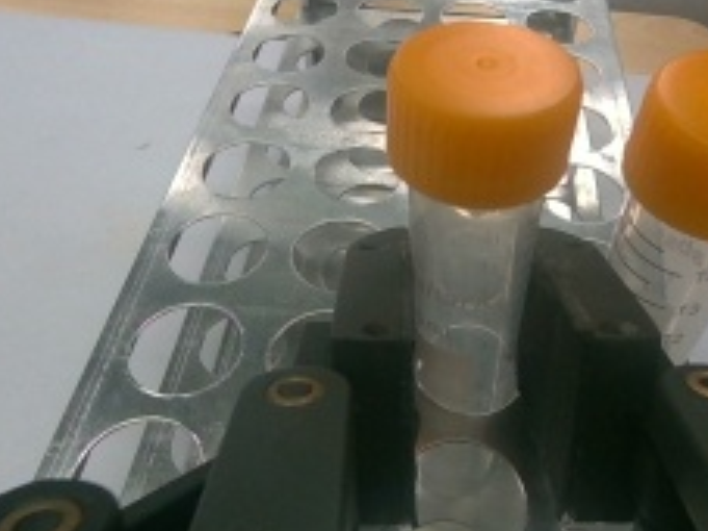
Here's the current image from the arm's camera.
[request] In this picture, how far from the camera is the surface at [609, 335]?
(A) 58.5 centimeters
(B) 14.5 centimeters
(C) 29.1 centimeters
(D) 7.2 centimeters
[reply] D
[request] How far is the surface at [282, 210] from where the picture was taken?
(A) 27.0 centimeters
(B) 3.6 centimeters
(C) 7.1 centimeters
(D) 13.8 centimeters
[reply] D
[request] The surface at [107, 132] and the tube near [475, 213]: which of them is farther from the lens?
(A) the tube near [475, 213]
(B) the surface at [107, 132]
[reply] B
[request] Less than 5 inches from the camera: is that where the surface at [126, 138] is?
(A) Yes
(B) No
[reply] B
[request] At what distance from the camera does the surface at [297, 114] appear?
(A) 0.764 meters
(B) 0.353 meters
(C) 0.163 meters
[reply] C
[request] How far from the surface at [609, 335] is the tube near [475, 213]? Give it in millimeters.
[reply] 20 millimeters
